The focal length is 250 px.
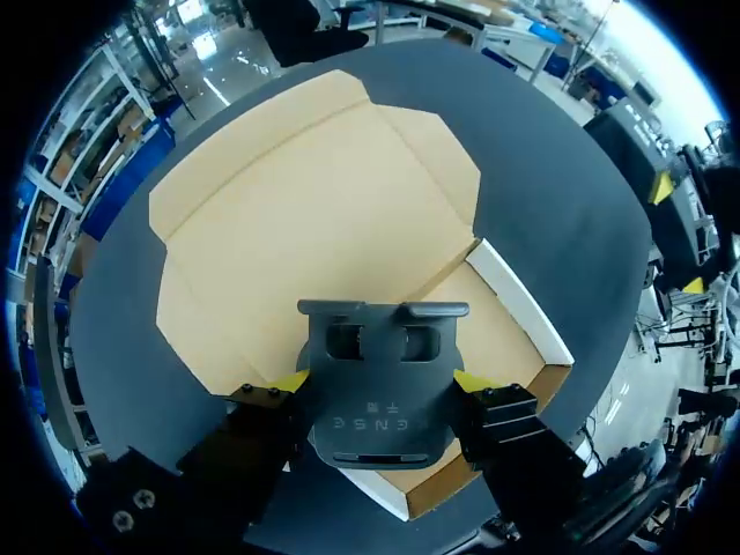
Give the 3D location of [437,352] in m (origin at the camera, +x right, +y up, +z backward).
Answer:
(0.024, -0.028, -0.099)

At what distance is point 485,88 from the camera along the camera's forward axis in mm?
298

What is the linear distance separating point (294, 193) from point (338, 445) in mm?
145

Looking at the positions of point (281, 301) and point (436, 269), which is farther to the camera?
point (436, 269)

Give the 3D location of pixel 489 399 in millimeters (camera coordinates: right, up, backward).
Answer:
(39, -40, -74)

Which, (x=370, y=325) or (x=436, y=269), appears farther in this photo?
(x=436, y=269)

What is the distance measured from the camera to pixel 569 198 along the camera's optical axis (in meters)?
0.250

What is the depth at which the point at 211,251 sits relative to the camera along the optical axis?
0.128 m

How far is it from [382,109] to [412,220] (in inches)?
3.79

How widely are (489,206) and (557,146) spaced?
234 mm

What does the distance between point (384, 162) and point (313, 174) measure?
50mm

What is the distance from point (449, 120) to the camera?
0.878 feet

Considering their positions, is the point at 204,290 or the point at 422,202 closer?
the point at 204,290

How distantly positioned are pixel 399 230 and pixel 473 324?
0.112m

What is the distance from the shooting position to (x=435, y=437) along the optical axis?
9.2 cm

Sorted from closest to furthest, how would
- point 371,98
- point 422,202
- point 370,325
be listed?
1. point 370,325
2. point 422,202
3. point 371,98

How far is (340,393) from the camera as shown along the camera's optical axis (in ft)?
0.310

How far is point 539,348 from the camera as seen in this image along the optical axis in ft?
0.650

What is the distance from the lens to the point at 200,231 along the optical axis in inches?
4.95

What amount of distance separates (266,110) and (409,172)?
0.116m

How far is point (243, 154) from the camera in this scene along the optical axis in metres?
0.128

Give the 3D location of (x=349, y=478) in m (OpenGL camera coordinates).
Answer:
(-0.025, -0.154, -0.149)

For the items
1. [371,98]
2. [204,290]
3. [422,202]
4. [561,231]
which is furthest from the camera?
[371,98]
